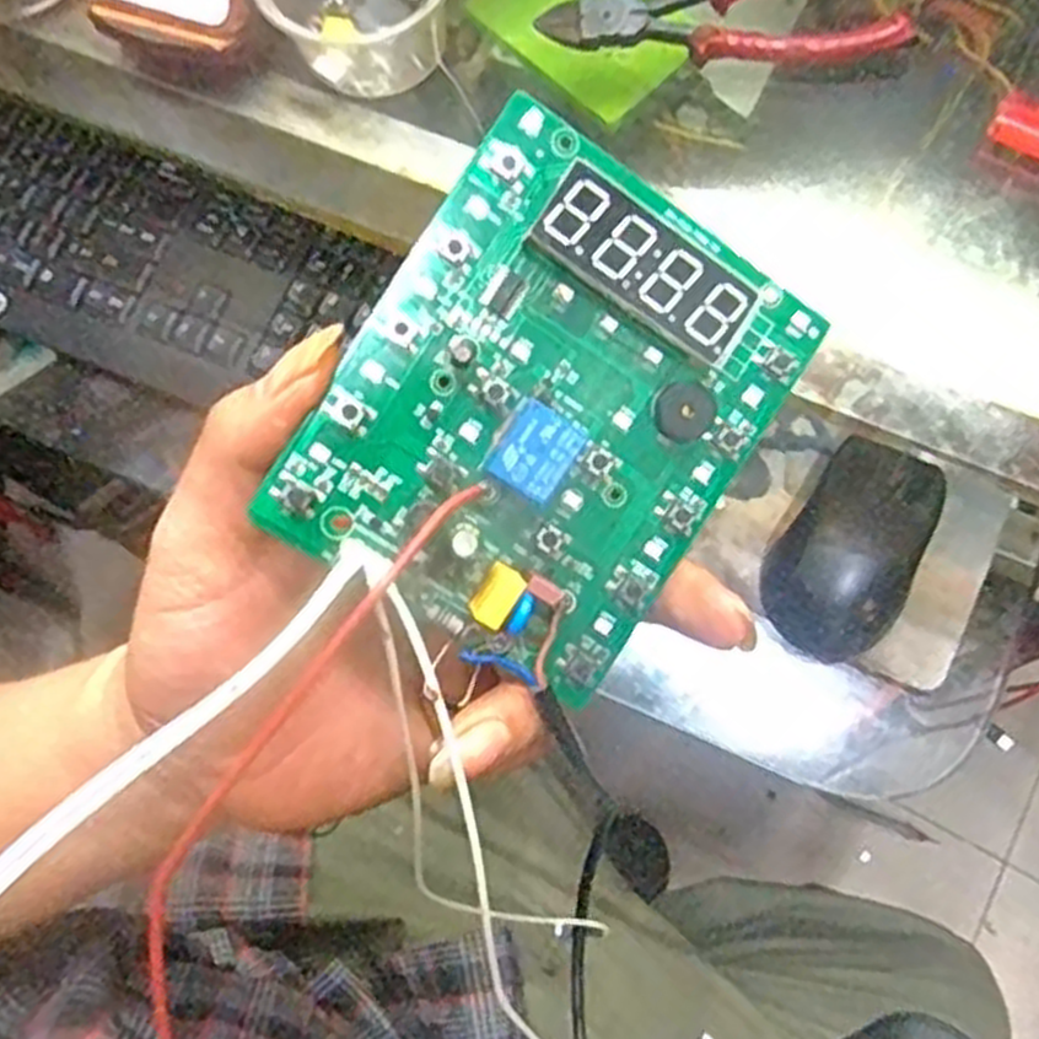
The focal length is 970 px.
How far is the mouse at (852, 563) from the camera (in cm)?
44.8
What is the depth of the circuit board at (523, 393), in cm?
22.1
